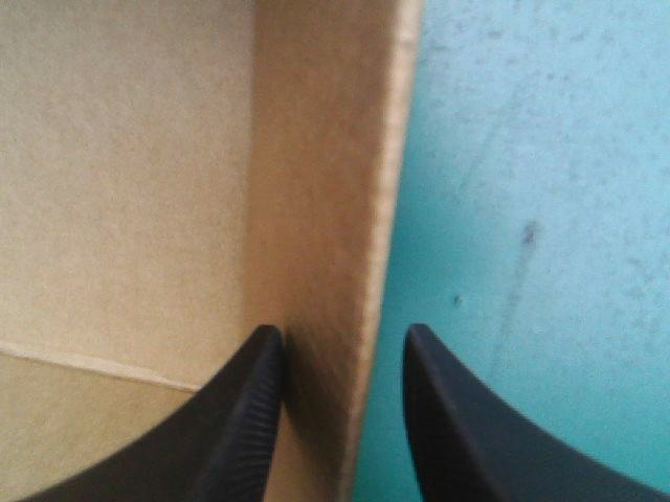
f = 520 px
[INFO] side shift to align with the teal-green cover @ (531, 246): Right: 7.6 cm
[INFO] forward reach from the fingertips to the teal-green cover @ (531, 246): 8.6 cm
